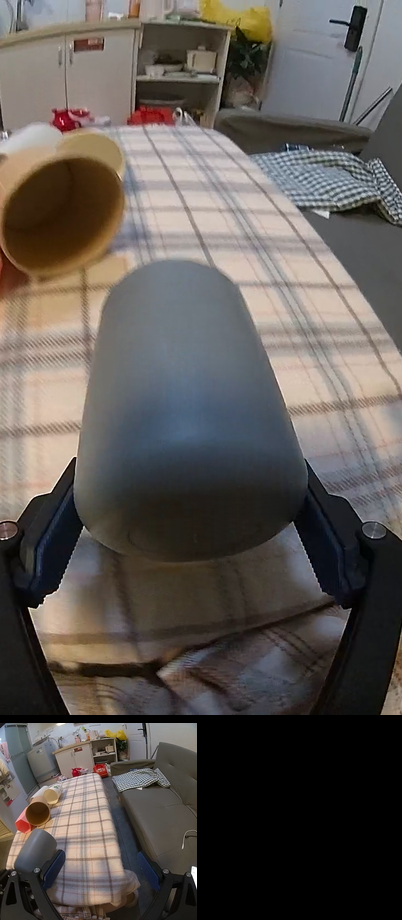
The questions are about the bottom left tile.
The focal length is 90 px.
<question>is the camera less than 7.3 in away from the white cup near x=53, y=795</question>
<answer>No.</answer>
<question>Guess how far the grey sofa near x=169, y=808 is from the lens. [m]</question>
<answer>0.496 m.</answer>
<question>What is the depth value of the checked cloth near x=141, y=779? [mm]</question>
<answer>709 mm.</answer>
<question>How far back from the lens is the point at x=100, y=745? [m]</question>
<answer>1.494 m.</answer>
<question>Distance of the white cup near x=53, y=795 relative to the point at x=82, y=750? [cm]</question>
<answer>164.6 cm.</answer>
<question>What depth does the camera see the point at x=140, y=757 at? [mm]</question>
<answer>1192 mm.</answer>
